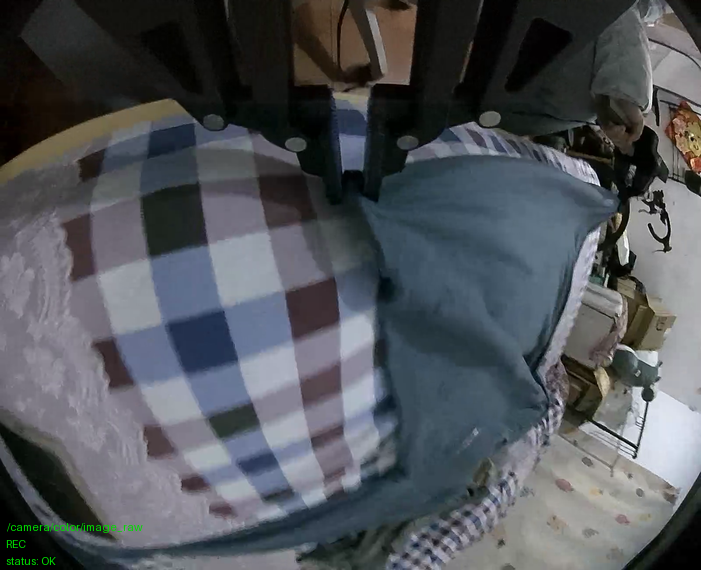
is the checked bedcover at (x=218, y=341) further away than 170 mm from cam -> No.
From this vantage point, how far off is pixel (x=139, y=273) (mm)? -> 76
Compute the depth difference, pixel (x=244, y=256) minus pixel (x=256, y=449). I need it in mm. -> -22
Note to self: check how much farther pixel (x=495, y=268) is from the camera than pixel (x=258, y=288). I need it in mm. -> 98
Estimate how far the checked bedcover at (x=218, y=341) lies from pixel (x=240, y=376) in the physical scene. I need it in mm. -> 20
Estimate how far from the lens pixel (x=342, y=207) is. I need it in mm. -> 122
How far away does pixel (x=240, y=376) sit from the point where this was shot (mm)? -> 103
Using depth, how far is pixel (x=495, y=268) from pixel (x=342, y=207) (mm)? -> 146
